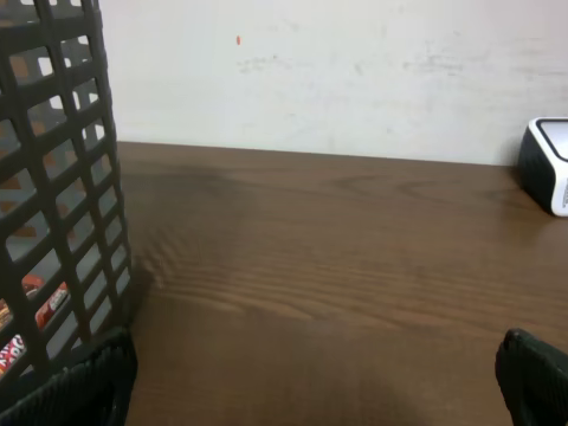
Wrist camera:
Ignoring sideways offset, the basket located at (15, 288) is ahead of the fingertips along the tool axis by 6.1 centimetres.
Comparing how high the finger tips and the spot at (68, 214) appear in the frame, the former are lower.
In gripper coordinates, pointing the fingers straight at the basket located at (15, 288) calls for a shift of 12.7 centimetres left and 2.9 centimetres down.
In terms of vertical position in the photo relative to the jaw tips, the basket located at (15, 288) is further up.
